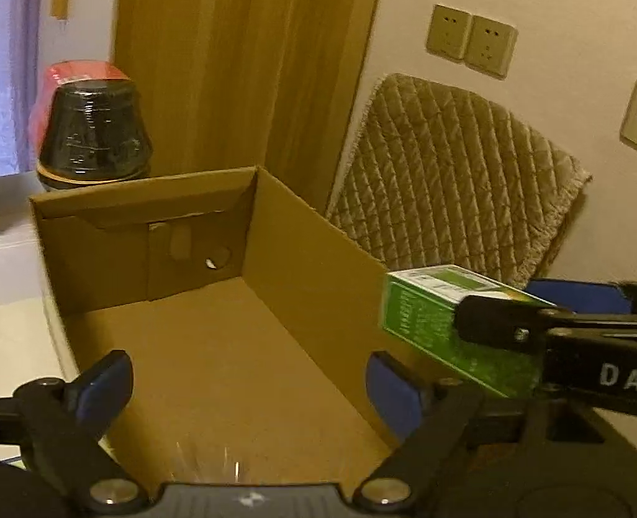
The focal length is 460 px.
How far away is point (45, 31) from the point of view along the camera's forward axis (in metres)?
0.960

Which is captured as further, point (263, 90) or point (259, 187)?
point (263, 90)

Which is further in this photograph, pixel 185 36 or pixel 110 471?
pixel 185 36

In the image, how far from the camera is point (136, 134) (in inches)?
17.81

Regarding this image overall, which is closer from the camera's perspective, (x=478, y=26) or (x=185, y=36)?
(x=185, y=36)

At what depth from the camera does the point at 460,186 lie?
0.722 meters

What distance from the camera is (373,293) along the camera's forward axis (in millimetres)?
344

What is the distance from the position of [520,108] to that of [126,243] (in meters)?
0.621

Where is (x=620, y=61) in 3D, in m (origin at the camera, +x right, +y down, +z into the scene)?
(0.451, -0.274, 0.525)

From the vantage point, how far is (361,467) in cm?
34.0

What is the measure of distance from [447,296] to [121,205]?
10.83 inches

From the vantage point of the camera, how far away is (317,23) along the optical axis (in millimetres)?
768

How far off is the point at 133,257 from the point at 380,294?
219 mm

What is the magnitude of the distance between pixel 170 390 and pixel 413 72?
0.713 metres

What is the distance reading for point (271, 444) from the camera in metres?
0.340

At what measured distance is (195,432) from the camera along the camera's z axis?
33.0 centimetres

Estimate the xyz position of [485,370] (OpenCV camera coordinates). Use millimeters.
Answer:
(70, 46, 180)

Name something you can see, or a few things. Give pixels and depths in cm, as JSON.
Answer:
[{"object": "box", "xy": [197, 341], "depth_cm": 40.7}]
